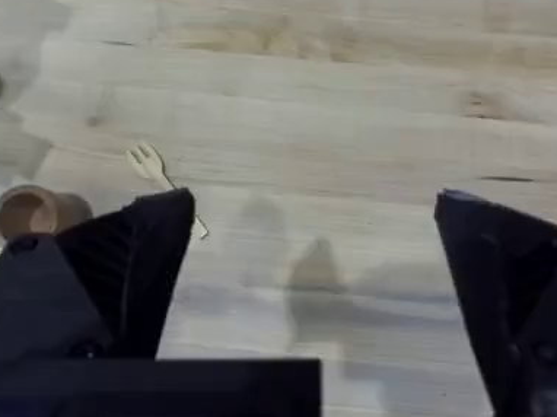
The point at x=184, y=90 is 0 in above the work surface.
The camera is 20 in above the work surface.
